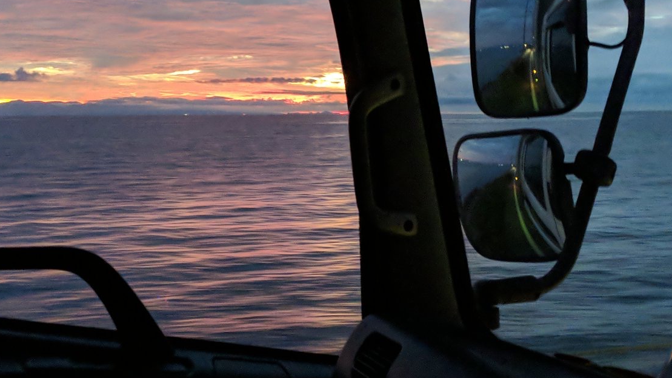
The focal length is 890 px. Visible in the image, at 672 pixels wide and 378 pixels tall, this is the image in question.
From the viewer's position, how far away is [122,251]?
925cm

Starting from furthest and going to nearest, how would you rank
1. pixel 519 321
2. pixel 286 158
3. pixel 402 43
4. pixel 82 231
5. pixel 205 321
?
pixel 286 158, pixel 82 231, pixel 205 321, pixel 519 321, pixel 402 43

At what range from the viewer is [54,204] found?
14869mm

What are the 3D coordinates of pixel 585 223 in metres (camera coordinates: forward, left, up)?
(1.70, -0.47, -0.07)

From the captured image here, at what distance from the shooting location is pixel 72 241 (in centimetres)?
1035

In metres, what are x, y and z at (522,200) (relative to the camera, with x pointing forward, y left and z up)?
(1.73, -0.36, -0.02)

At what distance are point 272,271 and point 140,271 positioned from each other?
3.91 ft

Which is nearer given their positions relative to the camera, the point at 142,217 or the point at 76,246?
the point at 76,246

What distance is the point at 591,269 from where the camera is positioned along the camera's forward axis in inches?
261

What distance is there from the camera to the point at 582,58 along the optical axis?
158cm

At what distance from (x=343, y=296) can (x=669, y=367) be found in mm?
5527

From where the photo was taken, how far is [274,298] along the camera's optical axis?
6.83 m

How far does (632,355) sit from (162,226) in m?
8.08

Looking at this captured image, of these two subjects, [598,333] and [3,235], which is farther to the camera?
[3,235]

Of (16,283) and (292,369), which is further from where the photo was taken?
(16,283)

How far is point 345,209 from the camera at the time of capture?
11844 millimetres

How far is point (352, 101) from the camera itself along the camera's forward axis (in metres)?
2.00

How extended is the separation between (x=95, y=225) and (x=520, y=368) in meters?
10.8

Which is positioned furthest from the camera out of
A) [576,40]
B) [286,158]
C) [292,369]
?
[286,158]

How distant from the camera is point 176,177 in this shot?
20.5 metres

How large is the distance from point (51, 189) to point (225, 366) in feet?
54.0

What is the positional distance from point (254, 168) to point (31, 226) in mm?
11783

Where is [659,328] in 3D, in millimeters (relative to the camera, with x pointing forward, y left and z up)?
(4640, -1679, -723)
